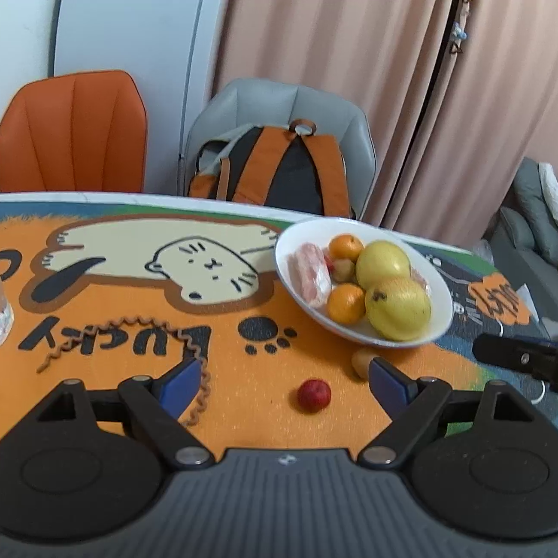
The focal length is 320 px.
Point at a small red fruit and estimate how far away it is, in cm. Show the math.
Location: (314, 395)
Endpoints: (296, 397), (331, 394)
Span in the image = sqrt((331 - 296)^2 + (397 - 394)^2) = 35 px
Actual span: about 2.7 cm
Depth = focal length * actual span / span in the image = 320 * 2.7 / 35 = 24.7 cm
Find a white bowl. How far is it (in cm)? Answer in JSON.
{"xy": [440, 296], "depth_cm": 34.3}
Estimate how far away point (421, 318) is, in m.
0.270
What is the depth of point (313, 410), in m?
0.240
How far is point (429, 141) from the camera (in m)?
1.434
